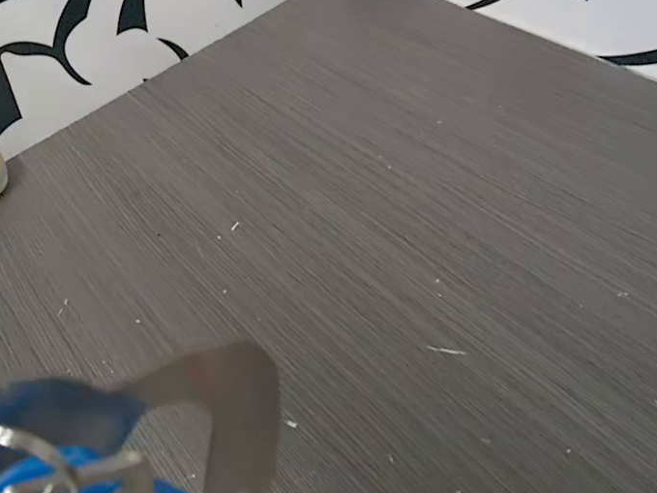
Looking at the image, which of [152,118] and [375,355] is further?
[152,118]

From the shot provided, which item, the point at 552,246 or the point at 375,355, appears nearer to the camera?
the point at 375,355

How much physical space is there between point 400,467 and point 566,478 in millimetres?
88

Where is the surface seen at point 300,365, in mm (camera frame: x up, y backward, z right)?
(-79, -488, -26)

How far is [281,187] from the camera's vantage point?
0.60 metres

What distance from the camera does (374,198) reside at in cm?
59.5

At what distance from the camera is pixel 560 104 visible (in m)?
0.67

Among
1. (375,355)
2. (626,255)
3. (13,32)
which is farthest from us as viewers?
(13,32)

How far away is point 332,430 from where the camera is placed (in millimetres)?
458

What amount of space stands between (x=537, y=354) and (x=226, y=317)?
0.21 meters

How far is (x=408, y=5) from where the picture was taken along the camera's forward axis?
0.80 m

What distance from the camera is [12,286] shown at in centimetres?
52.4

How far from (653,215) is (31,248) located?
1.626 feet

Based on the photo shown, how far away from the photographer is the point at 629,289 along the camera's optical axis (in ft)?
1.77

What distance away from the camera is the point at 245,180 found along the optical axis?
0.61m

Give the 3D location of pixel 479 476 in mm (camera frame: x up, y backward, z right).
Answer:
(-124, -446, 78)

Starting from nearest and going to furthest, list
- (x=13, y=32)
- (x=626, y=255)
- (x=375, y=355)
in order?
(x=375, y=355)
(x=626, y=255)
(x=13, y=32)

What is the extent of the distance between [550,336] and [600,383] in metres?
0.04

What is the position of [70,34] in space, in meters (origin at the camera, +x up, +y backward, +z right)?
(0.230, -0.692, -0.295)

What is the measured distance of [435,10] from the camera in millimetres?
790

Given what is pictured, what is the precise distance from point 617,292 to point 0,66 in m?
0.59

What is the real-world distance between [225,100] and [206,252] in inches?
8.17
